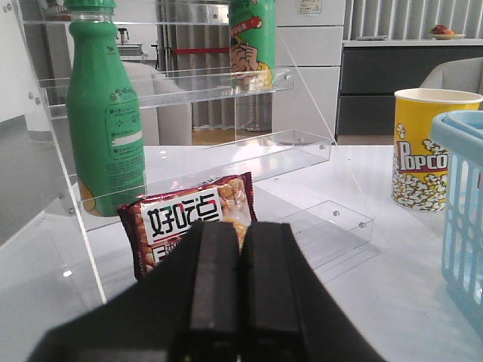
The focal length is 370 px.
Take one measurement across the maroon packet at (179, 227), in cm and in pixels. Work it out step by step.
Physical span ≈ 13.3 cm
Edge pixels: (129, 241), (253, 207)
Span in the image = sqrt((253 - 129)^2 + (241 - 207)^2) = 129 px
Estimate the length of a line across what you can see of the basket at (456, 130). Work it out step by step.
Physical span ≈ 19.9 cm
Edge pixels: (456, 111), (456, 304)
Span in the image = 304 - 111 = 193 px
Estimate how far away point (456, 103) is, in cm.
51.0
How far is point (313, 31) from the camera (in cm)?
323.8
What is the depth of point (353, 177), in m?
0.733
